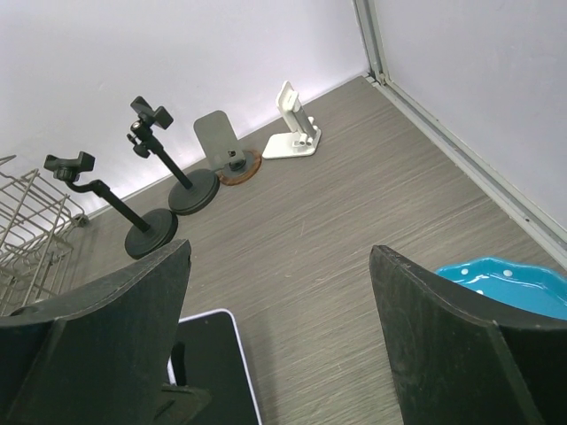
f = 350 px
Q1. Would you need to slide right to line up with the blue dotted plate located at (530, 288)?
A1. Yes.

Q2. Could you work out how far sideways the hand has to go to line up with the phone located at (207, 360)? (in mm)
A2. Left 78 mm.

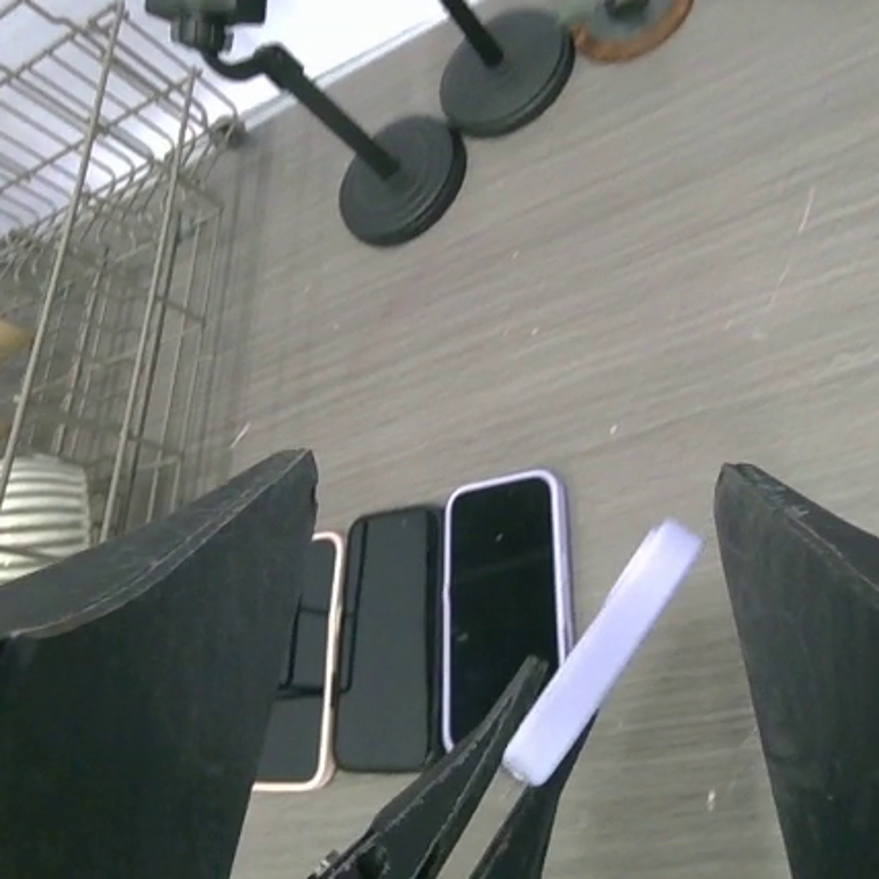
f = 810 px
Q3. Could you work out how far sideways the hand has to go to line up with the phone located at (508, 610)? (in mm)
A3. Left 8 mm.

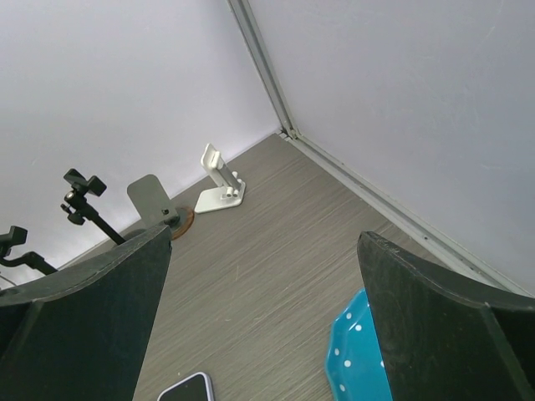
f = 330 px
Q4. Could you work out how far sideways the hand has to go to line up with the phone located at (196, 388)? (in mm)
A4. Left 89 mm.

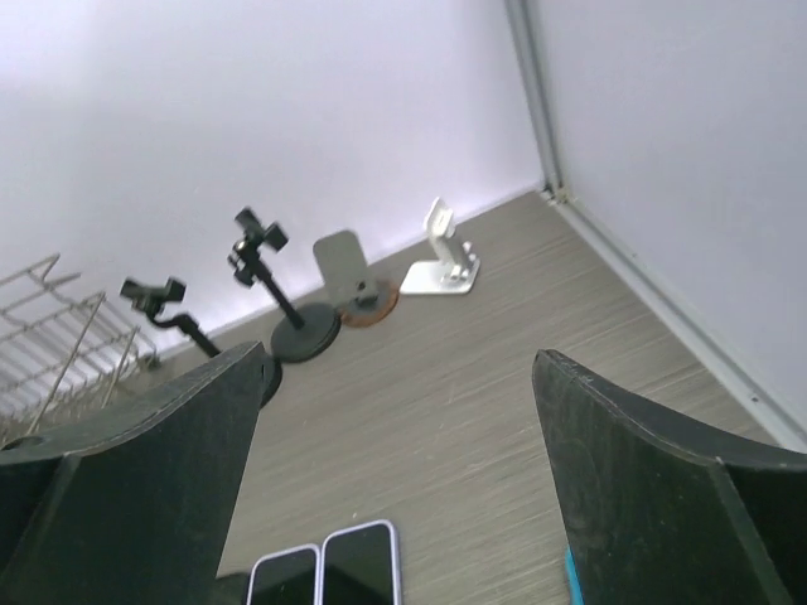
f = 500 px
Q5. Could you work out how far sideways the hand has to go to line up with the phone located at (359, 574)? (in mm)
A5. Left 38 mm.

